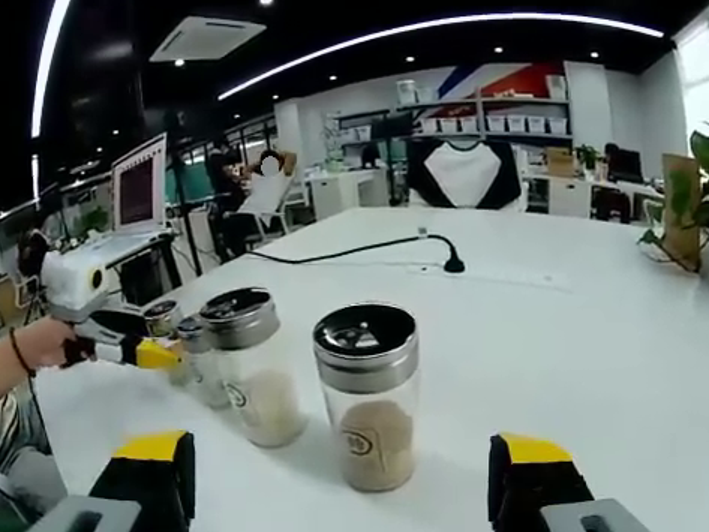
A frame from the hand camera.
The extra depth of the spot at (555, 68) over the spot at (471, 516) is three hundred twenty-four centimetres.
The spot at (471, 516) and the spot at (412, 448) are six centimetres apart.
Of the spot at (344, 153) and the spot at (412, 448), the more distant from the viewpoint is the spot at (344, 153).
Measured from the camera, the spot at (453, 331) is thirty-five centimetres away.
